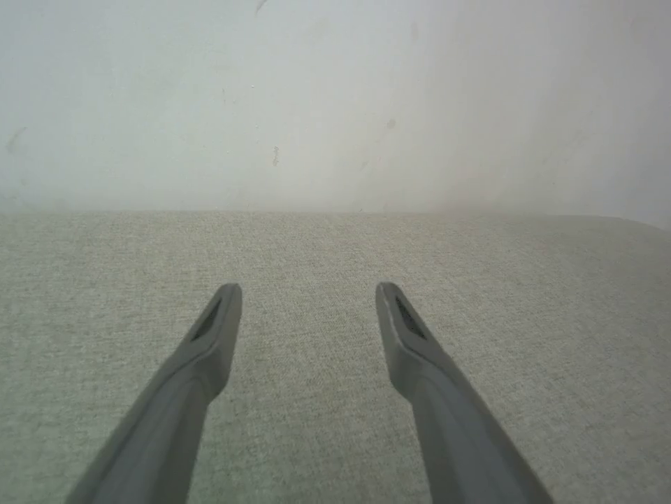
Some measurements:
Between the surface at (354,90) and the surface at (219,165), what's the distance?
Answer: Roughly 15.2 cm.
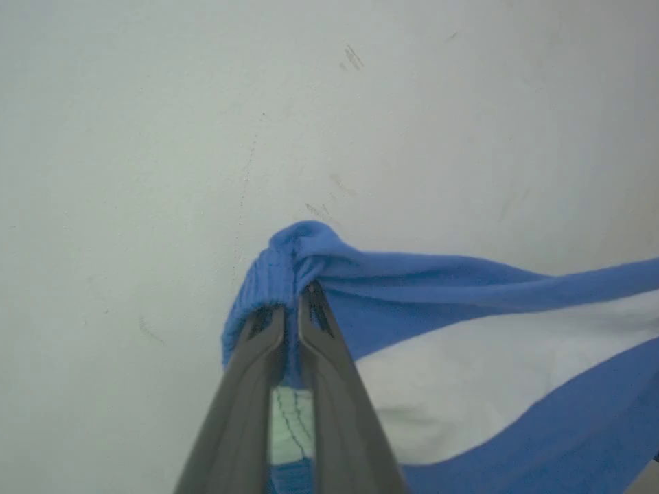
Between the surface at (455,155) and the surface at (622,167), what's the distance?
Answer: Roughly 17.6 cm.
